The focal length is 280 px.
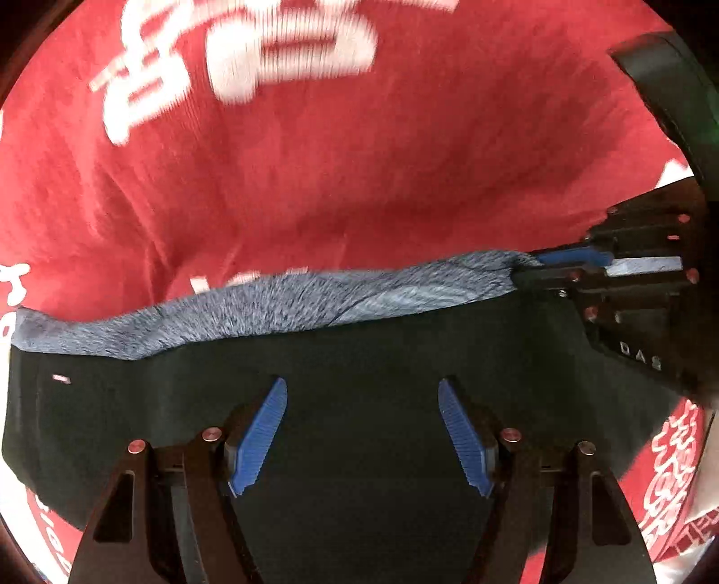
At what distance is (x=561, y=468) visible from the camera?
55 mm

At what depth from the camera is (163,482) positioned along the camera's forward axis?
2.09 inches

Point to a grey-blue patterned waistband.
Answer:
(270, 306)

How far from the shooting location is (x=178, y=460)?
0.196 ft

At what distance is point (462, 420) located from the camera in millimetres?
88

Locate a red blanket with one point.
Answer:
[360, 171]

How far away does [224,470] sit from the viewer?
6.0 centimetres

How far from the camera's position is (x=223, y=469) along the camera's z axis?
6.0 cm

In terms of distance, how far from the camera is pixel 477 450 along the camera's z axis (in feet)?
0.234
